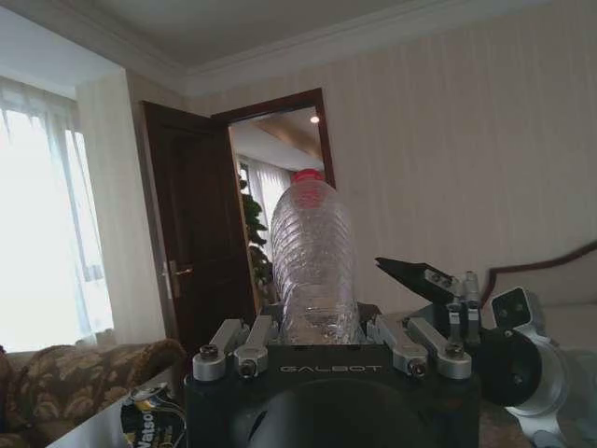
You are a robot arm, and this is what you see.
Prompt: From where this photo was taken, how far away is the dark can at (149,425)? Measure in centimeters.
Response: Approx. 52.2 cm

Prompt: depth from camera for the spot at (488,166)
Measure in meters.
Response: Approx. 2.342 m

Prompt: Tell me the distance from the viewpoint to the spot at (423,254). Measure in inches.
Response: Approx. 98.8 in

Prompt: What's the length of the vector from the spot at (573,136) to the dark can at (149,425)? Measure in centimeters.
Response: Approx. 261.9 cm

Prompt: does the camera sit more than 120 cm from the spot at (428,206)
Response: Yes

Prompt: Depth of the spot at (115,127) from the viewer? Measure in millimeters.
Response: Approx. 2307 mm

